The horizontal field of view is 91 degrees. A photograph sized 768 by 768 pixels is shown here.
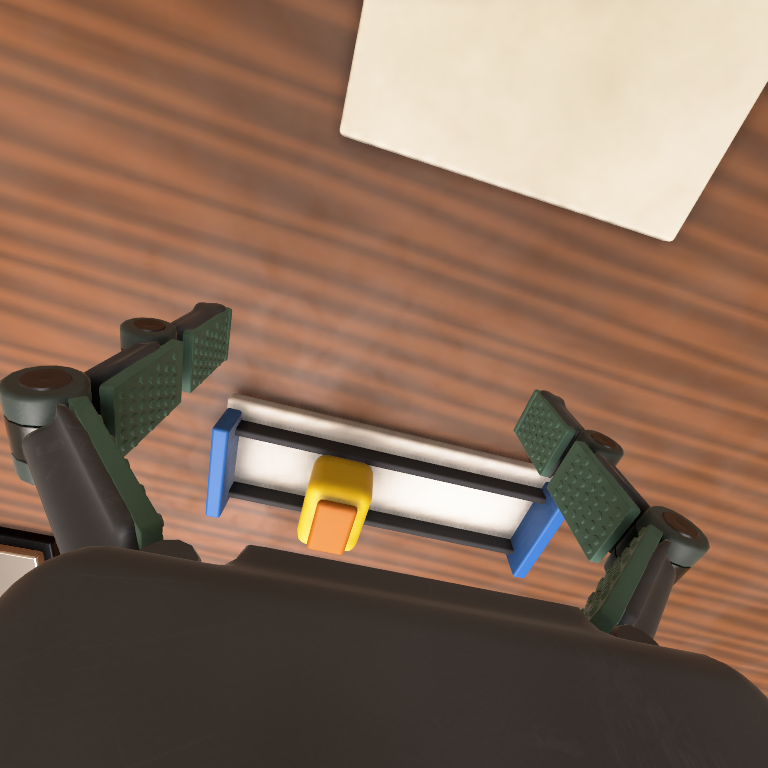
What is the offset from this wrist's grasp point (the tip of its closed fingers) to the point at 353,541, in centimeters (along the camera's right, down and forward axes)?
(-1.9, 10.5, 6.6)

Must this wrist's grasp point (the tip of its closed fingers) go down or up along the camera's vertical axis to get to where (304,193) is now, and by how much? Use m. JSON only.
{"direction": "up", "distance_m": 0.094}

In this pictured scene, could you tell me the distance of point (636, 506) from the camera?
110 mm

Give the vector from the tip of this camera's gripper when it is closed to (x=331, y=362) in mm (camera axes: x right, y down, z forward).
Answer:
(-33, -9, 66)

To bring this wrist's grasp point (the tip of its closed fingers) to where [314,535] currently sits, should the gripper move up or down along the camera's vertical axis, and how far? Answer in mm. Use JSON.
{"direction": "down", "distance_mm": 96}

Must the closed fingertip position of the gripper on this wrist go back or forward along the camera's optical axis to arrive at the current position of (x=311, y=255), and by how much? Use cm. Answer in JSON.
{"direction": "forward", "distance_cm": 3.7}

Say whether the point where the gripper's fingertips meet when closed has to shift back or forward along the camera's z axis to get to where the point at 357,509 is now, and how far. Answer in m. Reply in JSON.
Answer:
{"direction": "forward", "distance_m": 0.052}

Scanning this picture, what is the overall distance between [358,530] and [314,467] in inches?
1.89

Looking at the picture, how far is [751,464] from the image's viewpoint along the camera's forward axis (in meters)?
0.271

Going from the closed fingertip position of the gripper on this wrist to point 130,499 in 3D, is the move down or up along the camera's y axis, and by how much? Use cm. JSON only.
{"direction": "down", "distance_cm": 2.5}

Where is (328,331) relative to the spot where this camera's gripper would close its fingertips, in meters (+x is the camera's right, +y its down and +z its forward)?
(-0.034, -0.027, 0.057)

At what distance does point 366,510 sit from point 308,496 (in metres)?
0.036

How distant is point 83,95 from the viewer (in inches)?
6.91

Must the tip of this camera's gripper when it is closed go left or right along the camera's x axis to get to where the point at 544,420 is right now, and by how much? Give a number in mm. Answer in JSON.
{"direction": "right", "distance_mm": 68}

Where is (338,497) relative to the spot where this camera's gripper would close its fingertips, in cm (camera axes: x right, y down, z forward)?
(-2.7, 7.1, 4.8)

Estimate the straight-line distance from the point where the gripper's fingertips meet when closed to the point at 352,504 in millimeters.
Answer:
93

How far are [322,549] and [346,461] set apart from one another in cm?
5.5

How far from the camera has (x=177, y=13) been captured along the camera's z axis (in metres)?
0.162

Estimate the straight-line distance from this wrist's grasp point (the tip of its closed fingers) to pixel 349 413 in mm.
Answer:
90

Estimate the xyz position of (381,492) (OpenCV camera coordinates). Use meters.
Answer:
(-0.002, 0.079, 0.272)
